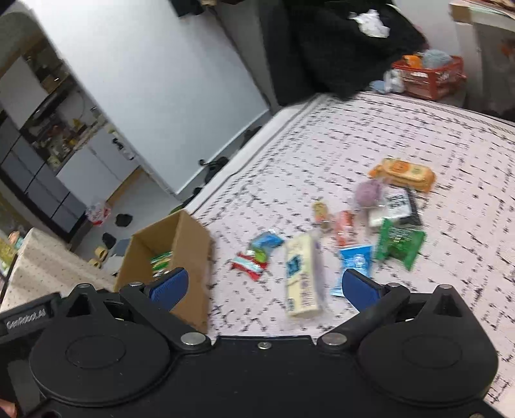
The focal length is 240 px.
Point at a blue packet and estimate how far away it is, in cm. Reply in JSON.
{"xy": [354, 260], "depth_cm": 25.9}
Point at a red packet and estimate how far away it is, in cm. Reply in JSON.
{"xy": [249, 263], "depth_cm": 35.5}
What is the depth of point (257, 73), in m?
1.409
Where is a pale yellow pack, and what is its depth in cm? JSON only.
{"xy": [303, 279], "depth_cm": 27.3}
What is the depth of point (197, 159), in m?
1.464
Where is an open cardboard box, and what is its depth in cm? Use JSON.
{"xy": [193, 244], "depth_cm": 37.2}
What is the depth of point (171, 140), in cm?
131.3
